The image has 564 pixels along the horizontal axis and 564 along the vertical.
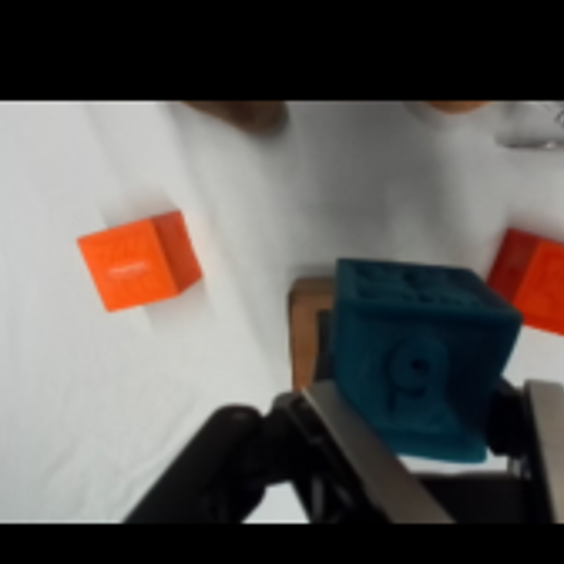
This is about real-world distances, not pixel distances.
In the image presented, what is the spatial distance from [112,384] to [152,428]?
0.053 m

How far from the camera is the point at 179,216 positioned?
0.316 metres

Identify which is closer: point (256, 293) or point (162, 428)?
point (256, 293)

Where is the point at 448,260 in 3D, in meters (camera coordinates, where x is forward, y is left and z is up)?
(0.299, -0.125, 0.017)

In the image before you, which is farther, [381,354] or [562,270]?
[562,270]

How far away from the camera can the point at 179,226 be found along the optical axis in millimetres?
312

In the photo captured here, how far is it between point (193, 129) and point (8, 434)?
332mm

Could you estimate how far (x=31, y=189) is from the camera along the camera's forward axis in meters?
0.333

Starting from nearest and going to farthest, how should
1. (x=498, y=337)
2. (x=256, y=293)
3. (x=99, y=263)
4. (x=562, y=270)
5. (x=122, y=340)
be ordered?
1. (x=498, y=337)
2. (x=562, y=270)
3. (x=99, y=263)
4. (x=256, y=293)
5. (x=122, y=340)

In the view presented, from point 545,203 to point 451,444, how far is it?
232 mm

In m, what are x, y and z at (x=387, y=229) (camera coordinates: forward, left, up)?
(0.300, -0.079, 0.039)

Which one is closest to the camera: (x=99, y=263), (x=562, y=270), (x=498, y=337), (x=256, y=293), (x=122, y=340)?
(x=498, y=337)

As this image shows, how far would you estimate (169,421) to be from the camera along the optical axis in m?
0.368

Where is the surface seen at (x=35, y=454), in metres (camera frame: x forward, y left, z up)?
(0.398, 0.235, -0.167)

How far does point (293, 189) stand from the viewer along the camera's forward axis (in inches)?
11.95

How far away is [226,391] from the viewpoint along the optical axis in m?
0.352

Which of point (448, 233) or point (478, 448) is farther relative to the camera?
point (448, 233)

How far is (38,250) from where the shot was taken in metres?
0.344

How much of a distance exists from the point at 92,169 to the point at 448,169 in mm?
259

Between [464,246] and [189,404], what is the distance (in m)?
0.265

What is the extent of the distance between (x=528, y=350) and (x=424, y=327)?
0.247 m

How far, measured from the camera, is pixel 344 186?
0.977ft

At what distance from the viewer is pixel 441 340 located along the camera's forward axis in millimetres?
117
